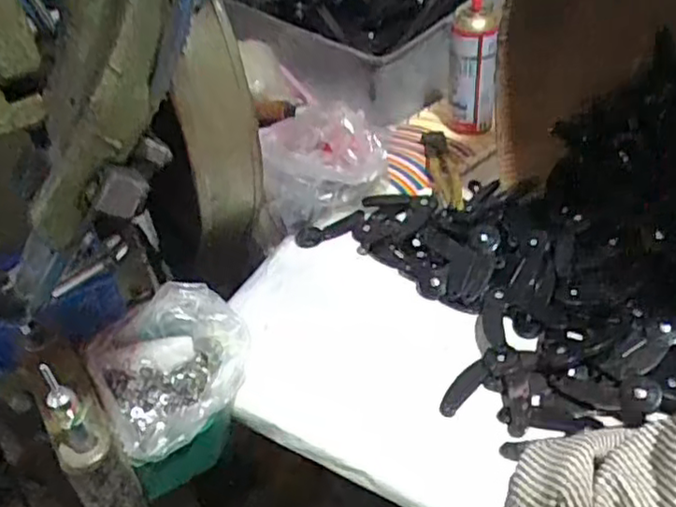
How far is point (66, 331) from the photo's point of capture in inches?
21.75

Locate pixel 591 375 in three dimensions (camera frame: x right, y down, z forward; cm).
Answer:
(22.9, 11.0, 61.9)

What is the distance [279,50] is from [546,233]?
18.19 inches

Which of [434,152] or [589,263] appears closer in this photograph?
[589,263]

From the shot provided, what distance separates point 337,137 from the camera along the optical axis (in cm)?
74.6

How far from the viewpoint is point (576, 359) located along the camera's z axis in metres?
0.625

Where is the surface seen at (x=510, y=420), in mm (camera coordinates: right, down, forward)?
(155, 149, 612)

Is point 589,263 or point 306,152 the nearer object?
point 589,263

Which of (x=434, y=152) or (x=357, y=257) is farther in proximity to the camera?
(x=434, y=152)

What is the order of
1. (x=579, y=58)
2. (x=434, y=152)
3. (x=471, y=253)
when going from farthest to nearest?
(x=434, y=152) > (x=471, y=253) > (x=579, y=58)

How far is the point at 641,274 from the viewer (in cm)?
69.5

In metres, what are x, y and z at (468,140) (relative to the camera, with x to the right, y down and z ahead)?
(0.177, -0.152, 0.925)

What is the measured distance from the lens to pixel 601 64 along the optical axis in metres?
0.683

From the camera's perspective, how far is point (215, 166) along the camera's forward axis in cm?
69.7

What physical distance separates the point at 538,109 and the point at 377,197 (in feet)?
0.703

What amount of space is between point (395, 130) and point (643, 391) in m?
0.492

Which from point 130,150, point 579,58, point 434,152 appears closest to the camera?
point 130,150

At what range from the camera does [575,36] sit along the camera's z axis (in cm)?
60.9

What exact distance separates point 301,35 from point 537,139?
0.350 meters

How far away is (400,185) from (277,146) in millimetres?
169

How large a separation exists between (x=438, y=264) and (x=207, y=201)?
0.836 ft

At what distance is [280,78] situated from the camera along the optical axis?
2.961ft

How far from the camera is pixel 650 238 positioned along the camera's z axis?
694 millimetres
